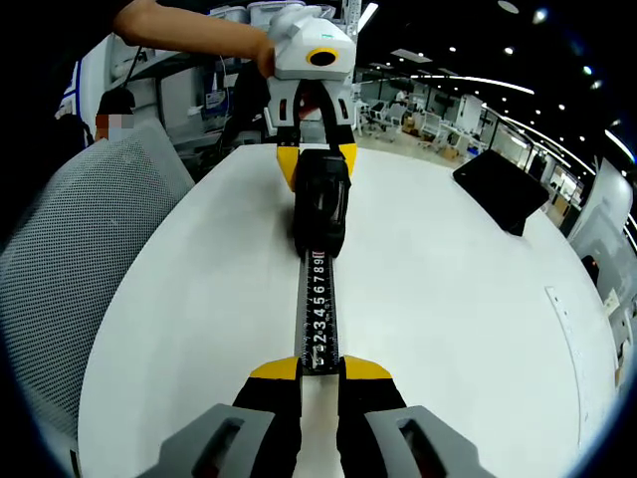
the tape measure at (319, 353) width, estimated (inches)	1.0
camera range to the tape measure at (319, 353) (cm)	12.2
